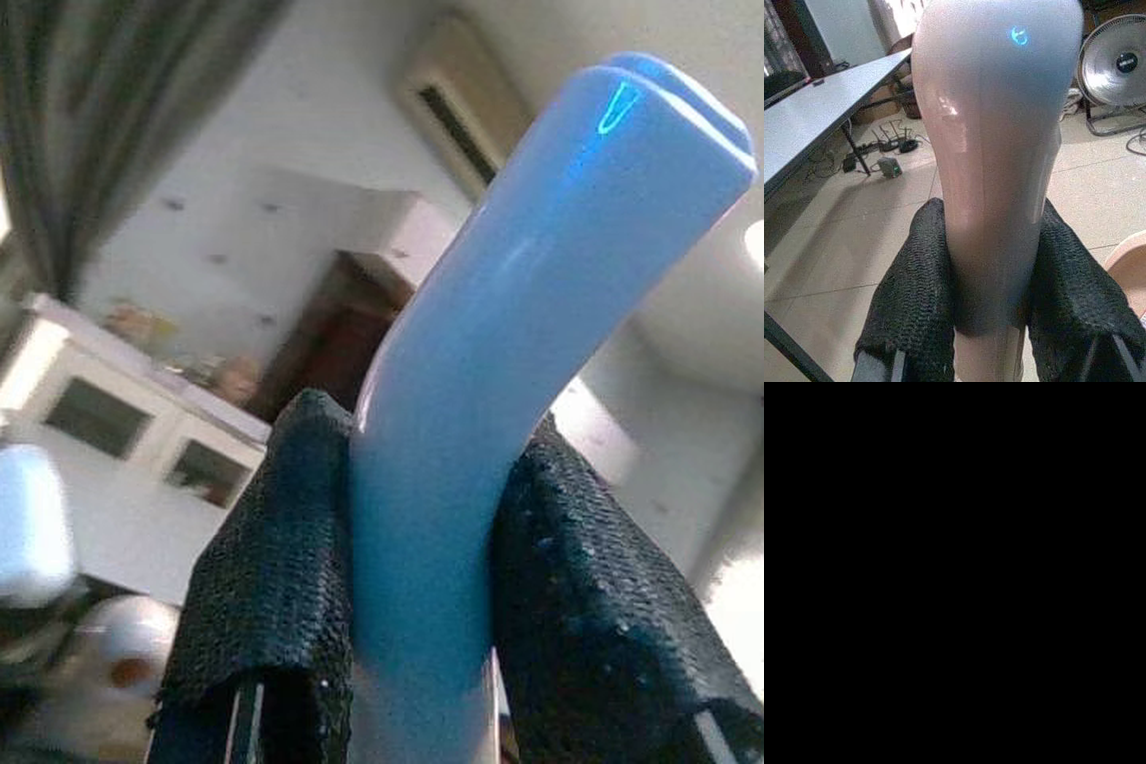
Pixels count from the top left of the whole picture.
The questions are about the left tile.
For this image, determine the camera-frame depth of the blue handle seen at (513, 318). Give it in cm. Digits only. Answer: 7.2
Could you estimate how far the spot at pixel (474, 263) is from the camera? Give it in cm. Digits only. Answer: 7.5
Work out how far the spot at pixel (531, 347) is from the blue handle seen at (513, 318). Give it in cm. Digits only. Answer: 0.4
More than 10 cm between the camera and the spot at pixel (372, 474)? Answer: no
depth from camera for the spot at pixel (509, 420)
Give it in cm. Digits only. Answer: 7.3
